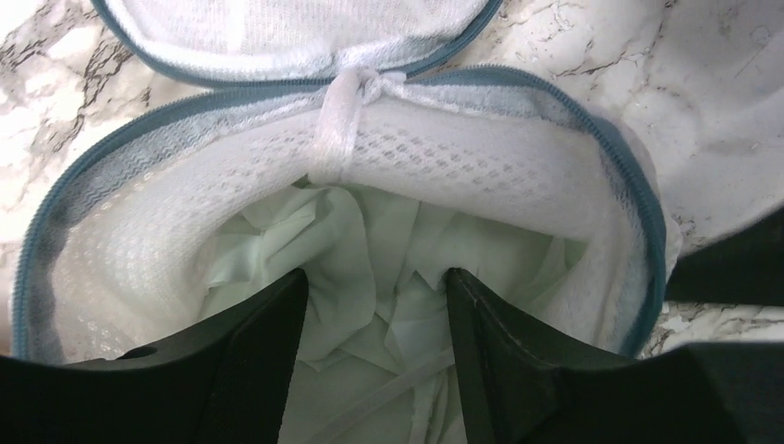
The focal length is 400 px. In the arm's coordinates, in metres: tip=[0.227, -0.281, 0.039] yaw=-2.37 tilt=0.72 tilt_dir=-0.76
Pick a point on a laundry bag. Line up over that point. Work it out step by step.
Laundry bag: at (361, 171)
Where the gripper would land: (376, 275)
Offset right in the image ≈ -0.004 m
Offset up in the image ≈ 0.039 m
Image right, in the arm's axes = (cos(yaw), sin(yaw)) = (cos(-2.37), sin(-2.37)) = (-0.717, -0.697)
Image up, in the arm's axes = (-sin(yaw), cos(yaw)) = (0.697, -0.717)
Move = offset right × image right + offset up × image up = -0.004 × (-0.717, -0.697) + 0.039 × (0.697, -0.717) = (0.030, -0.025) m
Goal = tip + move = (0.227, -0.281) + (0.030, -0.025) = (0.257, -0.306) m
Length of the move = √(0.030² + (-0.025)²) = 0.039 m
Lined up to begin with (within 0.02 m)? 0.039 ≥ 0.02, so no
